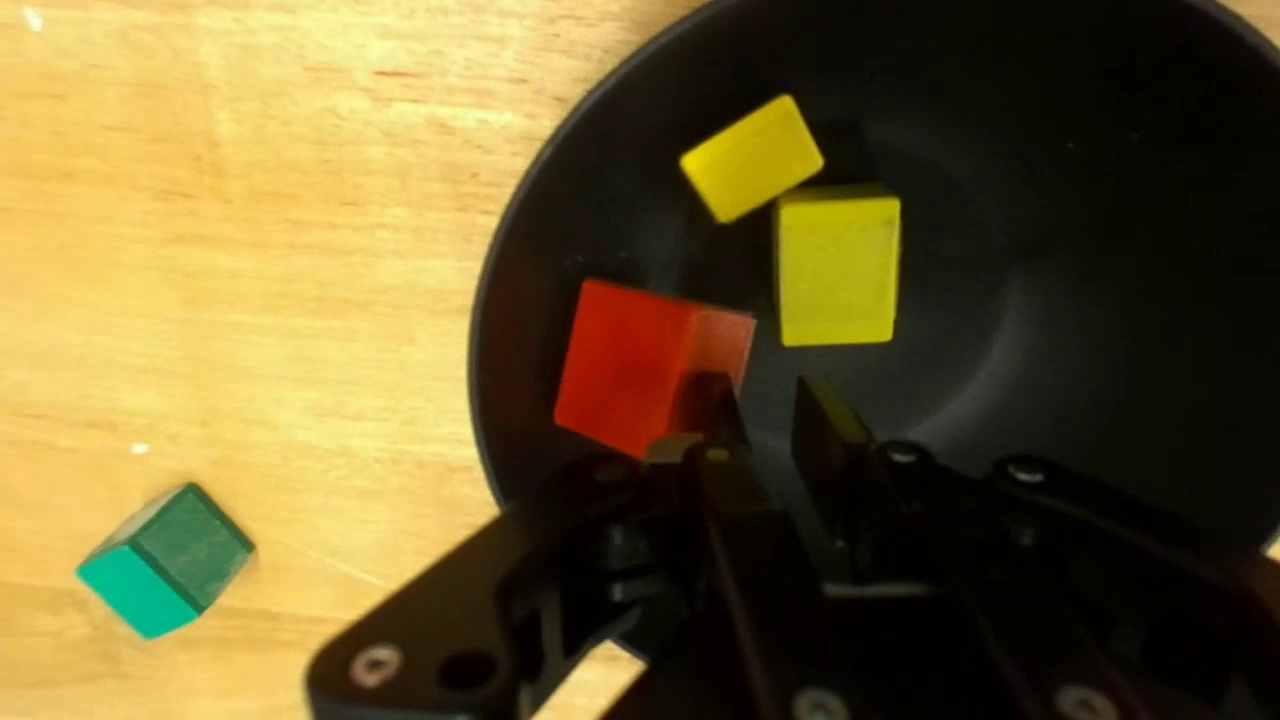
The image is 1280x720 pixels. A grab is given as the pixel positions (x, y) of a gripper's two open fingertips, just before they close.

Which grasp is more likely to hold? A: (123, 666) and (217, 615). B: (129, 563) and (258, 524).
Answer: B

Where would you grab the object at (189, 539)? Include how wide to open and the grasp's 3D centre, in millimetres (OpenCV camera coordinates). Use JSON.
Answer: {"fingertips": [[134, 434], [238, 629]], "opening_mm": 83, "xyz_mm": [-152, 59, 247]}

